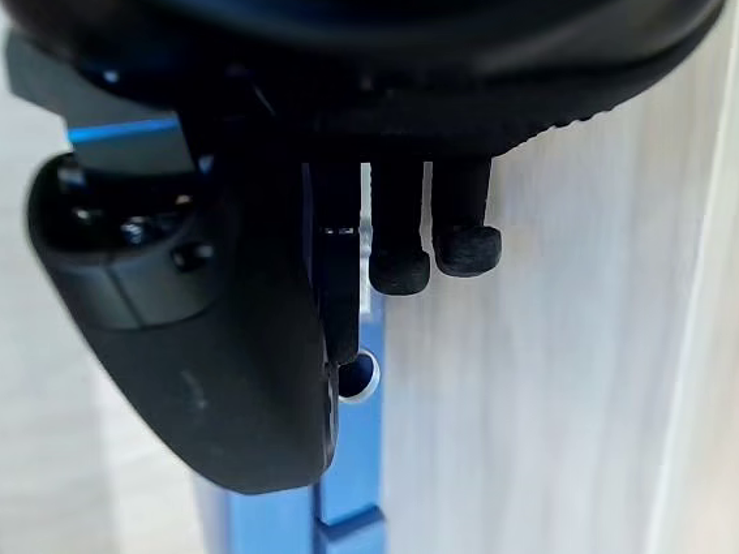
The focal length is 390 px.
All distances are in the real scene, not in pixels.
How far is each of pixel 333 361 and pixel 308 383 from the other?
0.028m

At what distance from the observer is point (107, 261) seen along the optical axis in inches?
1.92

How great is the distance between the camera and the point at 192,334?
58 mm

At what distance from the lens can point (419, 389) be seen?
0.172 metres

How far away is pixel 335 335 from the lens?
0.348 feet

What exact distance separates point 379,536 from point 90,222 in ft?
0.606

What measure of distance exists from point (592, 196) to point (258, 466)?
111 mm

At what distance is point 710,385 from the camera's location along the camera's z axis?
0.117 metres

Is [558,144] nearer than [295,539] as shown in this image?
Yes

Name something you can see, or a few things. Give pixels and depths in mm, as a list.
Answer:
- flat blue folder (351, 550): 177 mm

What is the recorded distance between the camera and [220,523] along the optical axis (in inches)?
6.11

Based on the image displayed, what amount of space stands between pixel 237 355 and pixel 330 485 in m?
0.134

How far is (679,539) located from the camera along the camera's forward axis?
0.128 metres

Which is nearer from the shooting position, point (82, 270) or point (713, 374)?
point (82, 270)

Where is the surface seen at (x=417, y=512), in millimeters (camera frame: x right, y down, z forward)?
(23, 111, 184)

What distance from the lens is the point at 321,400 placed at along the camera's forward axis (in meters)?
0.085

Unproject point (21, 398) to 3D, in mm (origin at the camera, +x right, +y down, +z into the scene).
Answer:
(-270, 94, 308)

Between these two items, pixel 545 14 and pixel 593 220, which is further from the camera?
pixel 593 220
